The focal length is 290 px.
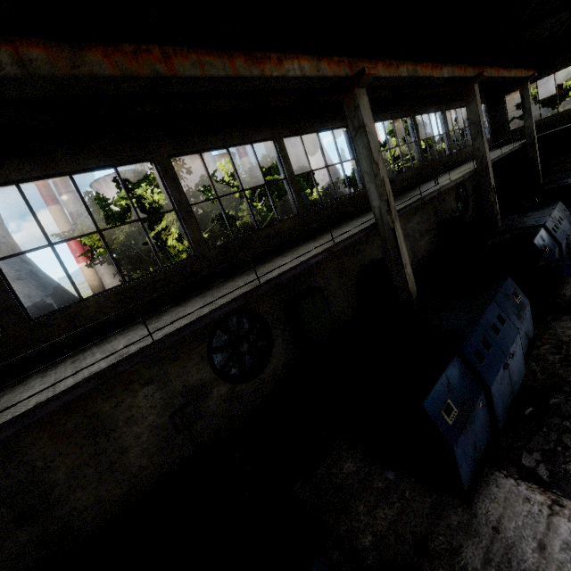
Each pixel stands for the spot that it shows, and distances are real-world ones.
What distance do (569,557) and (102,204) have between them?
54.9ft

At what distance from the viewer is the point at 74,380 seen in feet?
13.8

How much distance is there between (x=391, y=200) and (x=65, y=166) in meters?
8.00

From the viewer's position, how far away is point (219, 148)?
27.3 ft

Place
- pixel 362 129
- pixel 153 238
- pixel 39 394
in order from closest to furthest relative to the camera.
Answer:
pixel 39 394 → pixel 362 129 → pixel 153 238

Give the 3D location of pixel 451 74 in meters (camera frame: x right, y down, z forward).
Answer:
(6.42, -8.14, 11.02)

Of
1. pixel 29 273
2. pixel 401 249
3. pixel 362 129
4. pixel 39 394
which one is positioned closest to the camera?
pixel 39 394

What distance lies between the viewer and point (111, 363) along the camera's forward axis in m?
4.34

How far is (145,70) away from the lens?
427 cm

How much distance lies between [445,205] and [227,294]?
54.7 ft

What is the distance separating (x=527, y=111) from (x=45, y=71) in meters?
25.6

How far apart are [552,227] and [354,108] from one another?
8.33 m

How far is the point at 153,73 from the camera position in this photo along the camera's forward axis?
14.2 feet

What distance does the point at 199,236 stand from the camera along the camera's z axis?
7.80 meters

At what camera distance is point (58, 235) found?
44.4 ft

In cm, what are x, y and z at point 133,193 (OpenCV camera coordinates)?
(-733, -445, 1377)

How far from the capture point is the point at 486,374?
17.5 feet

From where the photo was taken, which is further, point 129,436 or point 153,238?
point 153,238

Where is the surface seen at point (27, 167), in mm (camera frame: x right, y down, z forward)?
(-5135, -2350, 5676)

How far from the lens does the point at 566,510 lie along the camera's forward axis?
4.08 metres

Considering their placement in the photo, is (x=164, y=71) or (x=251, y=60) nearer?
(x=164, y=71)

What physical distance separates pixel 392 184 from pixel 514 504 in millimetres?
12539

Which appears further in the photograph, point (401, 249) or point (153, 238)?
point (153, 238)
